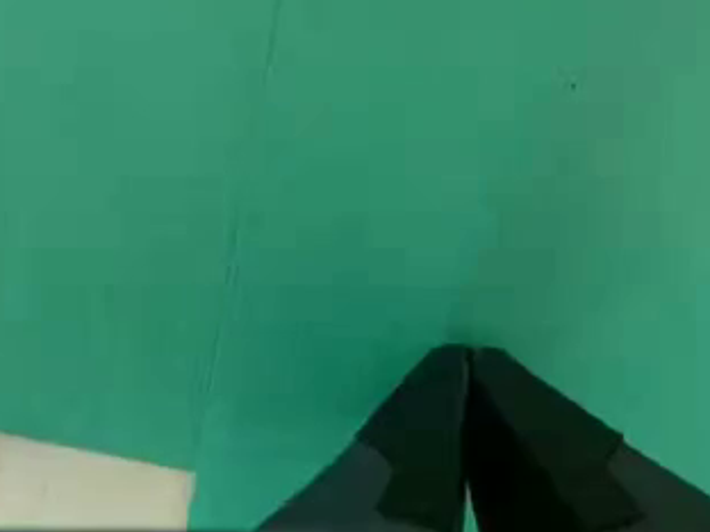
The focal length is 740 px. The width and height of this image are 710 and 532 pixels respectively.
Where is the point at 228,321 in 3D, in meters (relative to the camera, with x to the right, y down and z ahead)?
(-0.018, 0.008, 0.107)

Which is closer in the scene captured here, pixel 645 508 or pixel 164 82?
pixel 645 508

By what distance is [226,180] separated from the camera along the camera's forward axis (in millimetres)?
103

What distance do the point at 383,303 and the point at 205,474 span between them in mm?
37

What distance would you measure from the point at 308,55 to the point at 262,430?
5.4 cm

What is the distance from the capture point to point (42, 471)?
109 millimetres

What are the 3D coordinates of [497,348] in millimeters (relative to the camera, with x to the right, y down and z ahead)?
(21, 12, 107)

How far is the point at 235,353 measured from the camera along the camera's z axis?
0.108 meters

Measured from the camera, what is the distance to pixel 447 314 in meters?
0.107

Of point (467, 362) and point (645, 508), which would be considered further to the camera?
point (467, 362)

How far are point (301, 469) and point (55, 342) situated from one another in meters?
0.039

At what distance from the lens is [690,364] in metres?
0.108

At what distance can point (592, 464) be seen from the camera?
67 mm

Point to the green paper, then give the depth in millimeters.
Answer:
(588, 189), 104 millimeters

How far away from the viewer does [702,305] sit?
0.350 feet

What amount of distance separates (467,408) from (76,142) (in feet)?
0.204

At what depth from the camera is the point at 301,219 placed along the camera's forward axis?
0.104 meters
